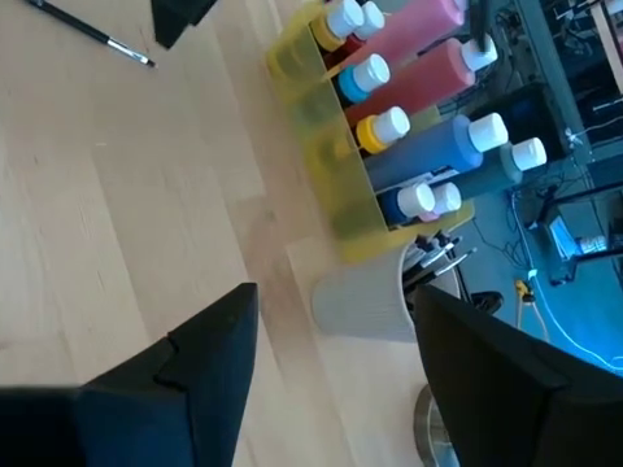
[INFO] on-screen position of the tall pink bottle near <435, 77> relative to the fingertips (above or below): above
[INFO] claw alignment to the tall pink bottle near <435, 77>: 11.8 cm right, 5.2 cm up
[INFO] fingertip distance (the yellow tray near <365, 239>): 29.3 cm
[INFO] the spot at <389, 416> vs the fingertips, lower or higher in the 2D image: lower
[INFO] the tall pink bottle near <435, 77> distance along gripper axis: 33.7 cm
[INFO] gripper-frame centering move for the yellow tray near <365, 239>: 4.8 cm right, 9.2 cm down
